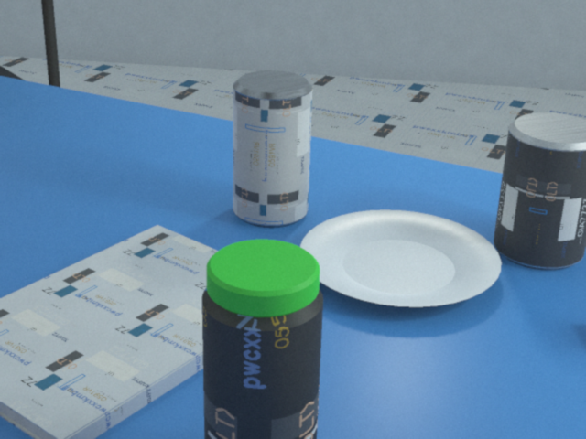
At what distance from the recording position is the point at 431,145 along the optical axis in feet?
9.263

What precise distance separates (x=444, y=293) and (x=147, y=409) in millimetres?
242

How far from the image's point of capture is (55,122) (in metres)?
1.039

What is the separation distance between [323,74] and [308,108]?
262.7 centimetres

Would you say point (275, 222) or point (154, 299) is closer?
point (154, 299)

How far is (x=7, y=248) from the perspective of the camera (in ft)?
2.572

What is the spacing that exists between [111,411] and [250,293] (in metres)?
0.169

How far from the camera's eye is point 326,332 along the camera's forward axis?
2.250ft

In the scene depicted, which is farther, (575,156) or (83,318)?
(575,156)

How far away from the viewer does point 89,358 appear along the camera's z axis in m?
0.627

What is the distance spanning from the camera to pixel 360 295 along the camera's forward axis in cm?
70.5

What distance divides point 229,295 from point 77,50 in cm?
313.6

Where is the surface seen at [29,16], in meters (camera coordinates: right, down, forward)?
(-0.930, -0.716, 3.409)

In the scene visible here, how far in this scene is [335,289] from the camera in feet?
2.332

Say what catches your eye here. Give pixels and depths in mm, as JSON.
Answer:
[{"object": "plate", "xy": [402, 258], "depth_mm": 778}]

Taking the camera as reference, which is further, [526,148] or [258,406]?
[526,148]

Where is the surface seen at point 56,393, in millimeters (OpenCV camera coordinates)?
(-146, 107, 593)

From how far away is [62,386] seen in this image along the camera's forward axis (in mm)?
600
